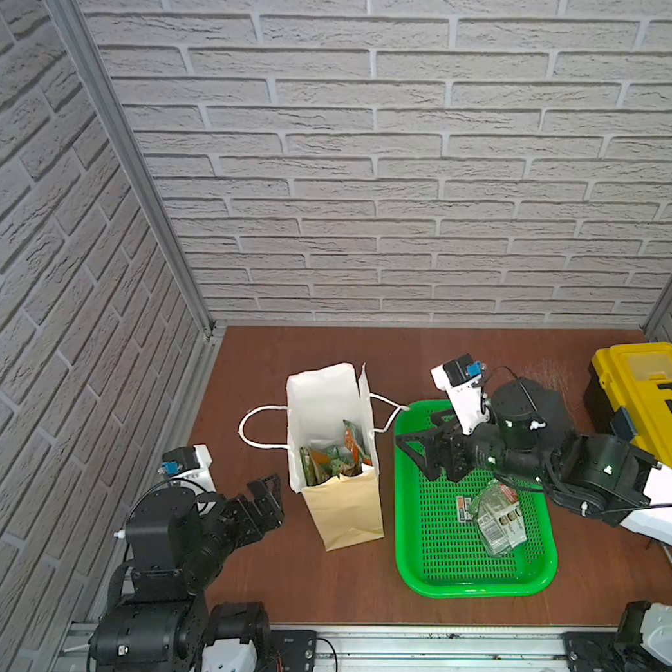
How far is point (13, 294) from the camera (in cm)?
64.4
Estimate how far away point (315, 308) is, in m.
1.228
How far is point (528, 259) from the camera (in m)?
1.112
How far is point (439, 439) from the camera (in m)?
0.565
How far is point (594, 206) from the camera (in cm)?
100.6
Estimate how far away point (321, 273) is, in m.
1.149
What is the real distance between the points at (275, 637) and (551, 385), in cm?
77.4
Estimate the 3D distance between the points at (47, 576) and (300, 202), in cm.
80.6
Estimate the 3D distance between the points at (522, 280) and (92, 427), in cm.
96.4
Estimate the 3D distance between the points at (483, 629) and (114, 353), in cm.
82.9
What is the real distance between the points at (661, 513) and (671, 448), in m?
0.424
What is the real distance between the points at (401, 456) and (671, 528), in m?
0.517
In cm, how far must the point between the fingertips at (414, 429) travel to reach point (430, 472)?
9.4
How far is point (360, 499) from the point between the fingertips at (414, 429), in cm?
14.7
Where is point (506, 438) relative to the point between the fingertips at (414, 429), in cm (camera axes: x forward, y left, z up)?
-16.0, -9.5, 1.1
